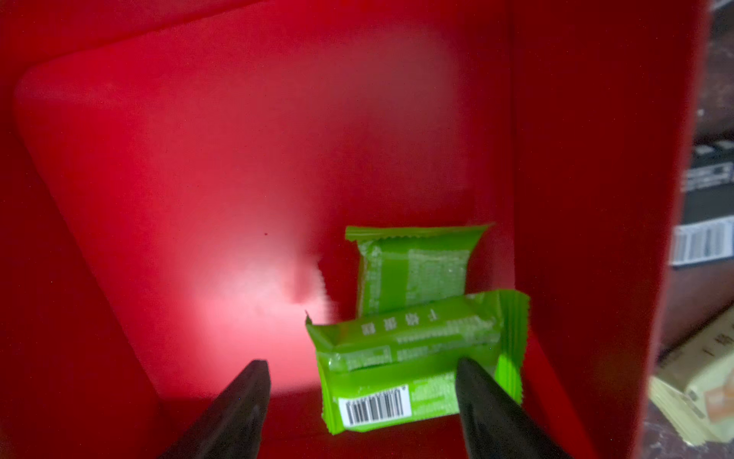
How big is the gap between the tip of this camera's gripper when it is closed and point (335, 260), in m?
0.04

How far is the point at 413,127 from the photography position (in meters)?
0.10

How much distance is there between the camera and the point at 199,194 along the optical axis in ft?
0.34

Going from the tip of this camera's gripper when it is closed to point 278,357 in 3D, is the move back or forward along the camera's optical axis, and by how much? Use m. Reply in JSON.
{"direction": "forward", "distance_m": 0.032}

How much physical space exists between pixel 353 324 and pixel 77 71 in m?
0.13

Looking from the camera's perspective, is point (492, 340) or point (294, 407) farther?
point (294, 407)

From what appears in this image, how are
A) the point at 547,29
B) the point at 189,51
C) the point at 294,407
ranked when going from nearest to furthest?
the point at 547,29 → the point at 189,51 → the point at 294,407

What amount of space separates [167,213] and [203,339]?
5.9 centimetres

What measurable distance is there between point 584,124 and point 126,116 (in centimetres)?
14.8

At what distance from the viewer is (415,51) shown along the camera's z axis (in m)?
0.09

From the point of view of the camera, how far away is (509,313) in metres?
0.09

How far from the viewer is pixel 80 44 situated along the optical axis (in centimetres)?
8.7

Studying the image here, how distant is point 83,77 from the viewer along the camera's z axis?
3.66 inches

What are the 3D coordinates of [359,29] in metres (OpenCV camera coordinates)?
(0.000, -0.062, 0.088)

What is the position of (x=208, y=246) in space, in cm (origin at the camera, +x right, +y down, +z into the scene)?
(-6.6, 0.9, 11.1)

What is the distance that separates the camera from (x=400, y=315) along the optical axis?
0.322 ft

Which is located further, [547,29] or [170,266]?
[170,266]

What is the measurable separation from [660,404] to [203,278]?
0.760 feet

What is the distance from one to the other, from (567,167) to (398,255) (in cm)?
5.7

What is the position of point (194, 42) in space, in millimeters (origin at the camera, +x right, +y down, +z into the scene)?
(-58, -59, 89)

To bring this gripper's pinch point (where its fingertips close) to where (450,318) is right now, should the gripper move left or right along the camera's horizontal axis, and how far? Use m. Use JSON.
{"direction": "right", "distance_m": 0.032}

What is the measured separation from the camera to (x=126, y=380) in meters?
0.12

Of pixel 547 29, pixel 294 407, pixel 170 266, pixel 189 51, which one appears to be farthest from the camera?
pixel 294 407

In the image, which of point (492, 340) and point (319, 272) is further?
point (319, 272)

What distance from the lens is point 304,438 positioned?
142 mm

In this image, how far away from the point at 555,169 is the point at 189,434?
0.391ft

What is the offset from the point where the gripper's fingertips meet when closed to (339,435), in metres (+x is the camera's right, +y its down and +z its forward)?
(-0.012, 0.055, 0.045)
